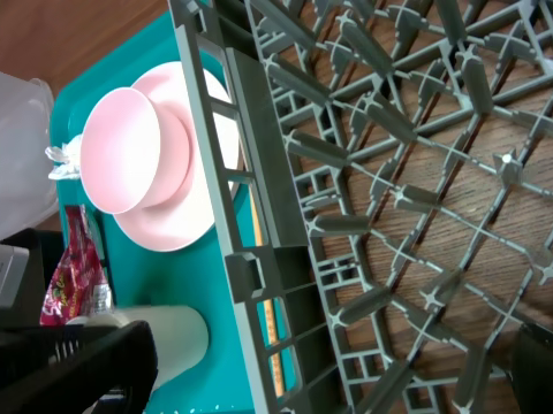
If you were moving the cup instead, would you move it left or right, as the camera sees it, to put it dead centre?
Right
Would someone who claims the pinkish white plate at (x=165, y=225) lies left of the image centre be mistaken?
No
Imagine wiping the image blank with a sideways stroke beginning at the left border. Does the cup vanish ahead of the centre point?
Yes
